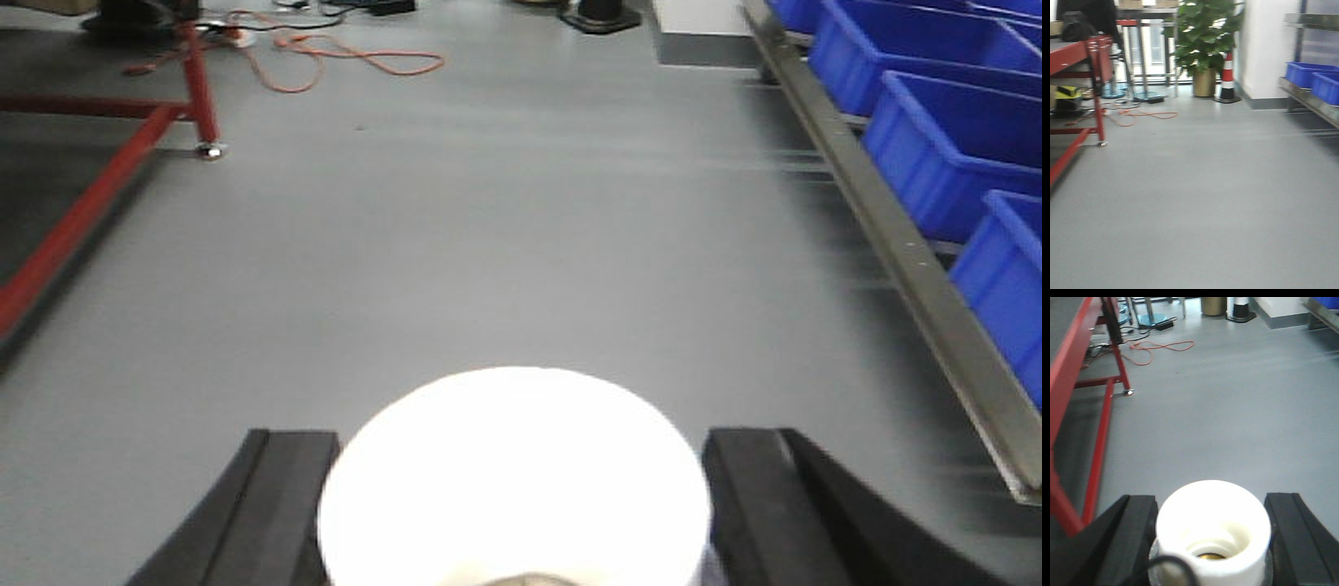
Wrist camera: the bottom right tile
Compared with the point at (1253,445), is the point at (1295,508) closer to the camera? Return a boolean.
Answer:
true
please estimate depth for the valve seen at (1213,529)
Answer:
0.4ft
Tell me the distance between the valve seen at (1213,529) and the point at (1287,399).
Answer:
6.6ft
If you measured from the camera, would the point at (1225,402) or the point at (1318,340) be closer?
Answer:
the point at (1225,402)
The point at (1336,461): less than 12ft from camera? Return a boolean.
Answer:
true
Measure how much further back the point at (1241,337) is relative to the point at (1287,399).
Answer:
2.3ft
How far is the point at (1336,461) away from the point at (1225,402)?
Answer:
2.6ft
